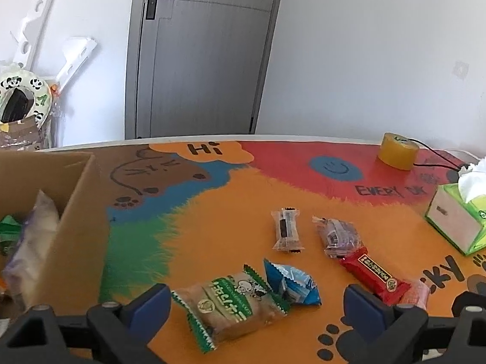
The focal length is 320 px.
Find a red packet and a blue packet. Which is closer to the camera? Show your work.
Red packet: pixel (374, 272), depth ~ 29.2 cm
Blue packet: pixel (291, 284), depth ~ 24.4 cm
Compare the depths: 24.4 < 29.2
Answer: blue packet
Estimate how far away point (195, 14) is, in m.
1.519
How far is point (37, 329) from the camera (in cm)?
7.7
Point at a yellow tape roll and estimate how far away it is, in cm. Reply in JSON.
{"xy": [398, 150], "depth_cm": 57.0}
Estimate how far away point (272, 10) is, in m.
1.667
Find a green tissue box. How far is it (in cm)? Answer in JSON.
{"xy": [470, 218], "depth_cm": 35.6}
